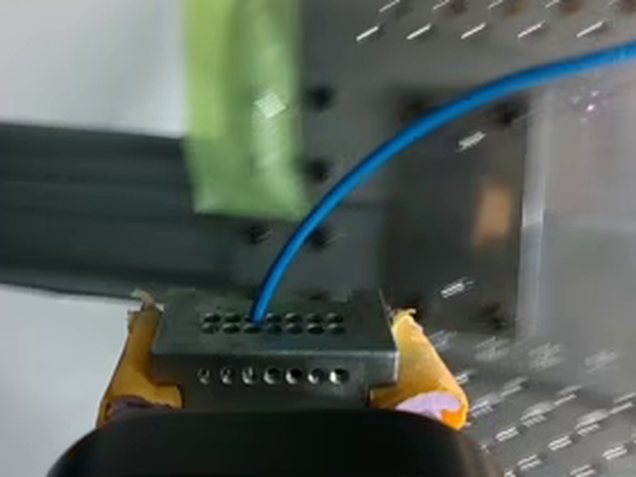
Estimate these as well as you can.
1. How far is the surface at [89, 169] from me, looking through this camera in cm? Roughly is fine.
32
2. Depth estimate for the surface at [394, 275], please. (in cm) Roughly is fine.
29
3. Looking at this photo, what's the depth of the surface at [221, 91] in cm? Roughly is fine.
29
